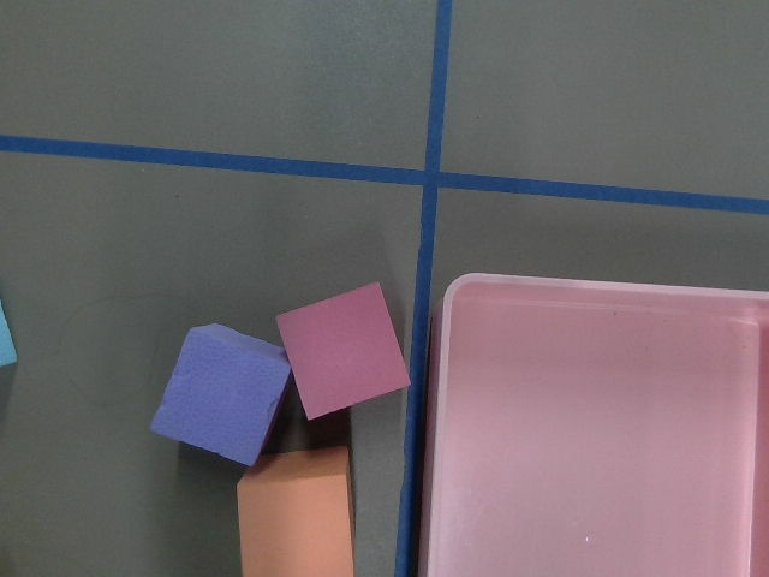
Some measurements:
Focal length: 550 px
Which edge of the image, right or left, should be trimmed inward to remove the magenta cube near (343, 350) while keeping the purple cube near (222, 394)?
right
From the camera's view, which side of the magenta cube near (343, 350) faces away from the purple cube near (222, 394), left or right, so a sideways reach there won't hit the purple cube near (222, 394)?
right
